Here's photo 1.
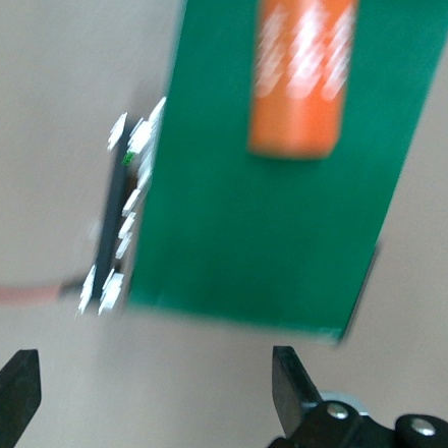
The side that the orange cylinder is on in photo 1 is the right.
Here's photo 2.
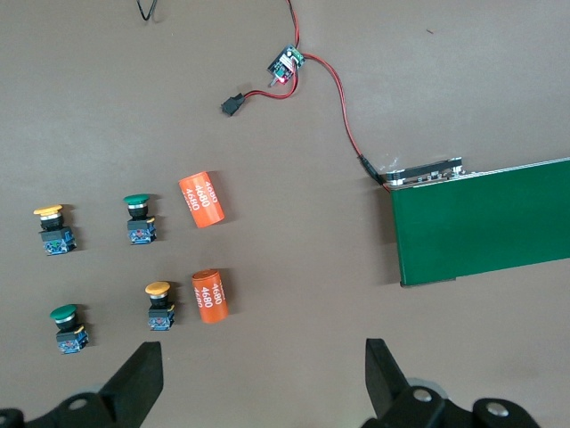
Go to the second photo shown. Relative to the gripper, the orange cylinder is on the left.
